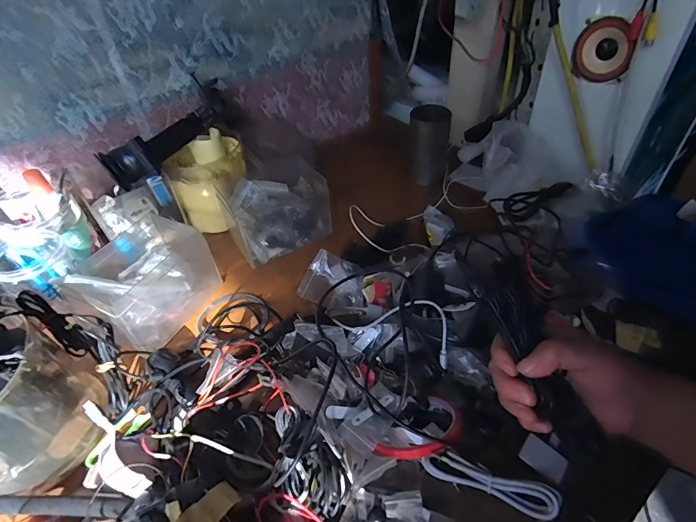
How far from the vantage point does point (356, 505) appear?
32.2 centimetres

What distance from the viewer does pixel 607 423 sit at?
0.285 meters

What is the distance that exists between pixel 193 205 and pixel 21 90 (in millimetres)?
237

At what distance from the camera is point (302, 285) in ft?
1.585

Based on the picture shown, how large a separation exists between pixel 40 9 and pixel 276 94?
33.3cm

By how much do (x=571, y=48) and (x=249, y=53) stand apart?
1.553ft

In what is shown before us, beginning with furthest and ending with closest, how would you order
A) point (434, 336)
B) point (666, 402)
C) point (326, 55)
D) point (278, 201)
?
point (326, 55)
point (278, 201)
point (434, 336)
point (666, 402)

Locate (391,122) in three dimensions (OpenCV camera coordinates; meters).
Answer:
(0.097, -0.309, 0.865)

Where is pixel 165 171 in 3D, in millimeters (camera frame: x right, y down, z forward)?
(-254, -124, 539)

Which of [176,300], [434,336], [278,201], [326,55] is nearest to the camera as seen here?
[434,336]

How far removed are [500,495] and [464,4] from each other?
0.628 meters

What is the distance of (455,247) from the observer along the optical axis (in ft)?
1.744

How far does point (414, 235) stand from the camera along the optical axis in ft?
1.904

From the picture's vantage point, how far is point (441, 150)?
64.1 centimetres

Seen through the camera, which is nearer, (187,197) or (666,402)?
(666,402)

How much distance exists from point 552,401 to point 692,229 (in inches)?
12.79

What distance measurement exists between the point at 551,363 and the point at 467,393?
5.45 inches

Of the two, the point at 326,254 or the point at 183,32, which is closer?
the point at 326,254

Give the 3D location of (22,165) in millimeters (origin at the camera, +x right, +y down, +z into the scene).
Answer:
(-431, -127, 514)

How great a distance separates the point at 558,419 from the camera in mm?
279

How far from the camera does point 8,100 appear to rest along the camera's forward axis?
477mm

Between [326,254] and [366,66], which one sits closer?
[326,254]

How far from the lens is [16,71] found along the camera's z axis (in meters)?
0.470
